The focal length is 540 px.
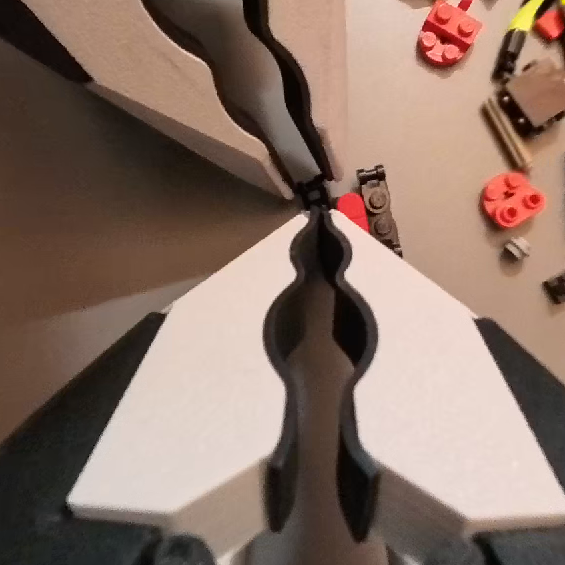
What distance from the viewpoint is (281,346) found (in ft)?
0.34

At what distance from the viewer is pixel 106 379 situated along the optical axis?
0.278 feet

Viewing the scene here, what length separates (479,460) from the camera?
6.9 cm

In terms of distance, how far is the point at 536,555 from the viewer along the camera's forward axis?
0.194 ft

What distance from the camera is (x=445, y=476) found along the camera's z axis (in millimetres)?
68
